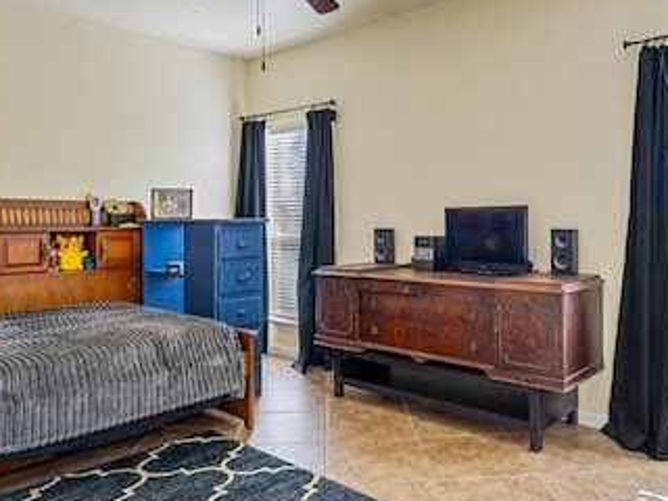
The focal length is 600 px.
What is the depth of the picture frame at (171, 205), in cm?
512.1
